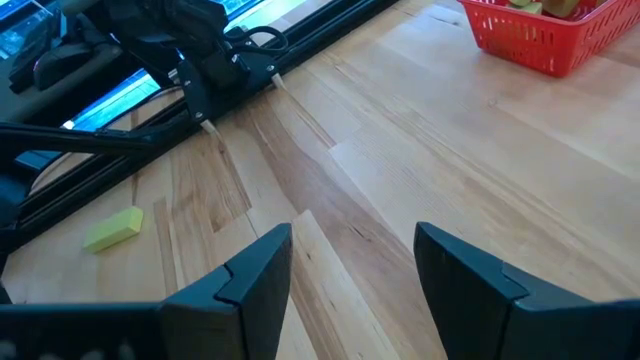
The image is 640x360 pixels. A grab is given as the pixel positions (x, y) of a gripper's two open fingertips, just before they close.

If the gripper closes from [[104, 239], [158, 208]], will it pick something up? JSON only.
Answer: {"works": false, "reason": "finger_hits_object"}

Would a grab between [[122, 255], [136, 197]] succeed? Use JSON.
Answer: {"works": true}

